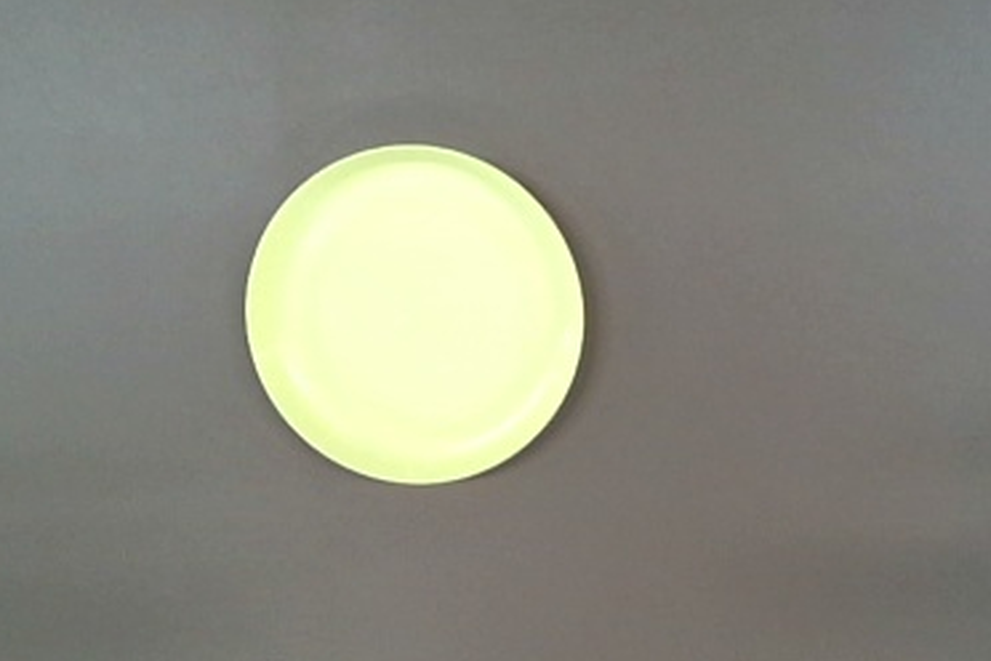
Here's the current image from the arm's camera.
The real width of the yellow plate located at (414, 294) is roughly 19 cm.
